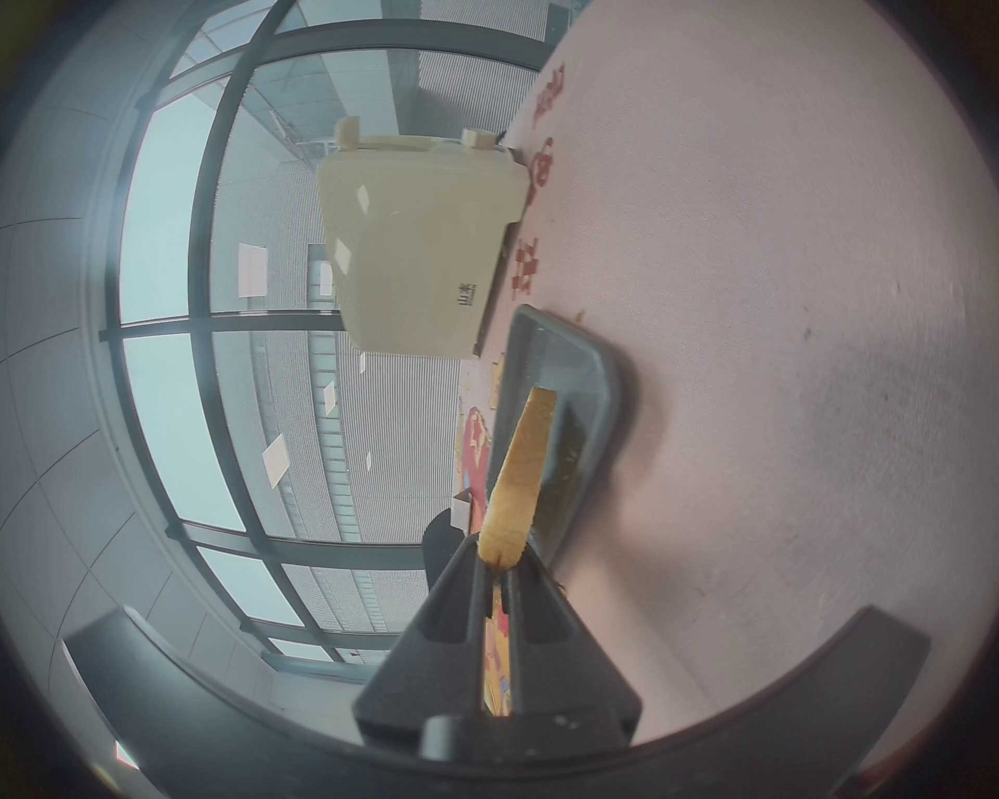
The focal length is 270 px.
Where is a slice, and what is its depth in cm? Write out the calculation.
Position in the image: (521, 468)
Edge pixels: (499, 473), (540, 485)
Span in the image = sqrt((540 - 499)^2 + (485 - 473)^2) = 43 px
Real span: about 1.3 cm
Distance = focal length * real span / span in the image = 270 * 1.3 / 43 = 8.2 cm
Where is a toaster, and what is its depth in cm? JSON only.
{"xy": [417, 250], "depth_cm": 20.2}
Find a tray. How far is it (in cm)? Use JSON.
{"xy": [588, 385], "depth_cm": 10.2}
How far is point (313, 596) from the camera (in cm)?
164.2
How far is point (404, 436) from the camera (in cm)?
135.9
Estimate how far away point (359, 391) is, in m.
1.216
